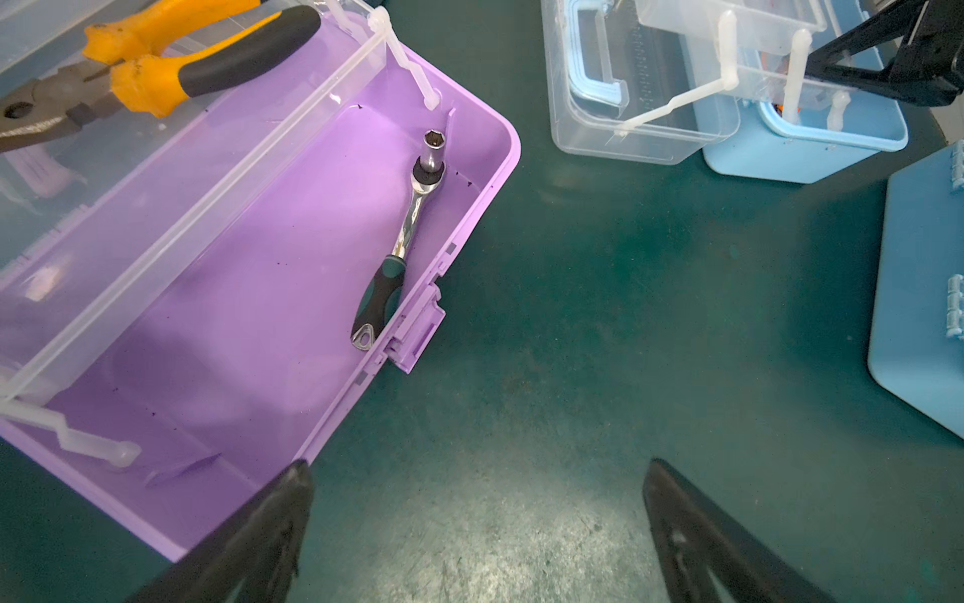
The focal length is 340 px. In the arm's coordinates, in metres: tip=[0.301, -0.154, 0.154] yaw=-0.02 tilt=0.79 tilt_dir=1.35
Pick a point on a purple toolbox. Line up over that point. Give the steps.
Purple toolbox: at (232, 378)
Spot straight below the gripper: (438, 439)
Error right in the picture ≈ -0.133 m
Error up in the picture ≈ 0.037 m
Picture right, in the arm's axes = (cos(yaw), sin(yaw)) = (cos(-0.02), sin(-0.02)) = (1.000, -0.020)
Picture up, in the arm's axes = (-sin(yaw), cos(yaw)) = (0.020, 1.000)
Move = error right · picture right + error up · picture up = -0.133 · (1.000, -0.020) + 0.037 · (0.020, 1.000) = (-0.132, 0.040) m
Goal = tip + move = (0.301, -0.154) + (-0.132, 0.040) = (0.169, -0.114) m
Distance to move = √((-0.132)² + 0.040²) = 0.138 m
Lined up already (within 0.02 m)? 0.138 ≥ 0.02, so no
